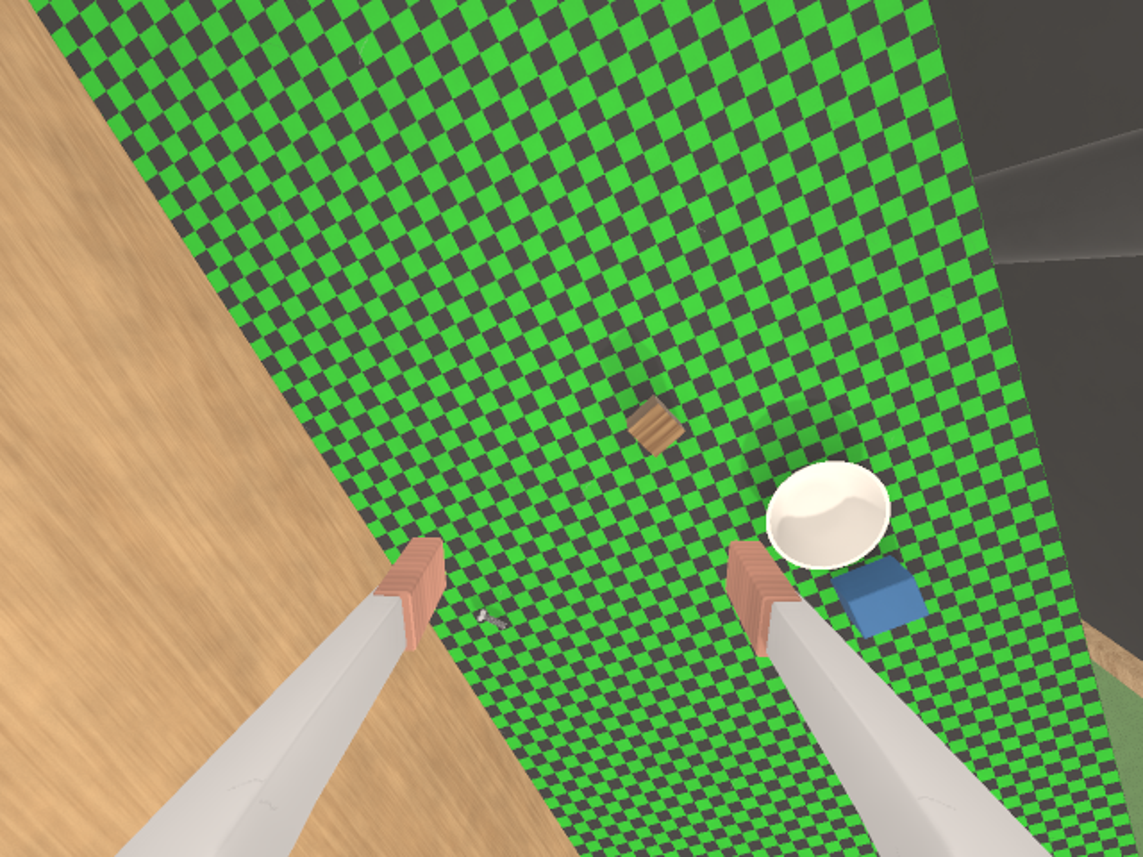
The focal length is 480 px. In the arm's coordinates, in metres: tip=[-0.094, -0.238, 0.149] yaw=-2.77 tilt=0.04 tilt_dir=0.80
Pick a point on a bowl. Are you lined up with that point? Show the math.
Bowl: at (827, 515)
Where the gripper would land: (595, 399)
Gap right in the picture: about 0.183 m
Gap up in the picture: about -0.090 m
Picture right, in the arm's axes = (cos(yaw), sin(yaw)) = (cos(-2.77), sin(-2.77)) = (-0.932, -0.363)
Picture up, in the arm's axes = (-sin(yaw), cos(yaw)) = (0.363, -0.932)
Move = gap right * picture right + gap up * picture up = 0.183 * (-0.932, -0.363) + (-0.090) * (0.363, -0.932) = (-0.203, 0.017) m
Target = tip + move = (-0.094, -0.238) + (-0.203, 0.017) = (-0.297, -0.221) m
Distance to move = sqrt((-0.203)^2 + 0.017^2) = 0.204 m
Lined up (within 0.02 m)? 0.204 >= 0.02, so no
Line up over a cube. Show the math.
Cube: at (654, 425)
Where the gripper would land: (595, 399)
Gap right in the picture: about 0.042 m
Gap up in the picture: about -0.012 m
Picture right, in the arm's axes = (cos(yaw), sin(yaw)) = (cos(-2.77), sin(-2.77)) = (-0.932, -0.363)
Picture up, in the arm's axes = (-sin(yaw), cos(yaw)) = (0.363, -0.932)
Move = gap right * picture right + gap up * picture up = 0.042 * (-0.932, -0.363) + (-0.012) * (0.363, -0.932) = (-0.044, -0.004) m
Target = tip + move = (-0.094, -0.238) + (-0.044, -0.004) = (-0.138, -0.242) m
Distance to move = sqrt((-0.044)^2 + (-0.004)^2) = 0.044 m
Already lined up (within 0.02 m)? 0.044 >= 0.02, so no
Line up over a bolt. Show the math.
Bolt: at (490, 618)
Where the gripper would land: (595, 399)
Gap right in the picture: about -0.089 m
Gap up in the picture: about -0.196 m
Picture right, in the arm's axes = (cos(yaw), sin(yaw)) = (cos(-2.77), sin(-2.77)) = (-0.932, -0.363)
Picture up, in the arm's axes = (-sin(yaw), cos(yaw)) = (0.363, -0.932)
Move = gap right * picture right + gap up * picture up = -0.089 * (-0.932, -0.363) + (-0.196) * (0.363, -0.932) = (0.012, 0.215) m
Target = tip + move = (-0.094, -0.238) + (0.012, 0.215) = (-0.082, -0.023) m
Distance to move = sqrt(0.012^2 + 0.215^2) = 0.215 m
Already lined up (within 0.02 m)? 0.215 >= 0.02, so no
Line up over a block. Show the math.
Block: at (879, 597)
Where the gripper would land: (595, 399)
Gap right in the picture: about 0.217 m
Gap up in the picture: about -0.143 m
Picture right, in the arm's axes = (cos(yaw), sin(yaw)) = (cos(-2.77), sin(-2.77)) = (-0.932, -0.363)
Picture up, in the arm's axes = (-sin(yaw), cos(yaw)) = (0.363, -0.932)
Move = gap right * picture right + gap up * picture up = 0.217 * (-0.932, -0.363) + (-0.143) * (0.363, -0.932) = (-0.254, 0.055) m
Target = tip + move = (-0.094, -0.238) + (-0.254, 0.055) = (-0.348, -0.183) m
Distance to move = sqrt((-0.254)^2 + 0.055^2) = 0.260 m
Already lined up (within 0.02 m)? 0.260 >= 0.02, so no
